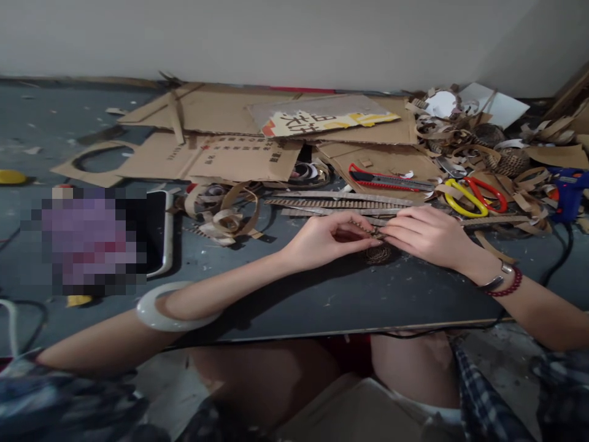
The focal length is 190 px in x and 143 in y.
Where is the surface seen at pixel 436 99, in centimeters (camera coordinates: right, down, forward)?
(27.0, -33.0, 31.7)

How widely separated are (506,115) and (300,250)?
553mm

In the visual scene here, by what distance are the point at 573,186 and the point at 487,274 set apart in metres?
0.24

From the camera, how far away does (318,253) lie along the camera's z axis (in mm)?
220

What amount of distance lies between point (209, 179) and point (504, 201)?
1.506 ft

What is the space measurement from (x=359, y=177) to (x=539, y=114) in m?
0.60

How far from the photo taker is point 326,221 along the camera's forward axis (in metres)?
0.22

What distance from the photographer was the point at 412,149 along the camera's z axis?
315 mm

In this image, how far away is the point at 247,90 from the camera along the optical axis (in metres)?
0.51

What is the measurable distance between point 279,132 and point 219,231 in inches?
8.78

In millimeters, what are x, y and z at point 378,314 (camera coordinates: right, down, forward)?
(95, 151, 218)

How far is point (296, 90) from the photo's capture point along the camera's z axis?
491 mm

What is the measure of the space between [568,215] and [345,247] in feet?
1.19

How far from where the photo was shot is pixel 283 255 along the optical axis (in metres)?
0.23

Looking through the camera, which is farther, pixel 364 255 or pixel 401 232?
pixel 364 255

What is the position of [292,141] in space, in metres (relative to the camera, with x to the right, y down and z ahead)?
(-0.002, -0.185, 0.374)

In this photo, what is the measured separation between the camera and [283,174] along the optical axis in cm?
33.2

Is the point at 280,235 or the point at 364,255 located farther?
the point at 280,235

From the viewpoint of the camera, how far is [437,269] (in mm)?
217

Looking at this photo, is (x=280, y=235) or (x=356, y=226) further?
(x=280, y=235)

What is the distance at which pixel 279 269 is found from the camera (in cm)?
23.1
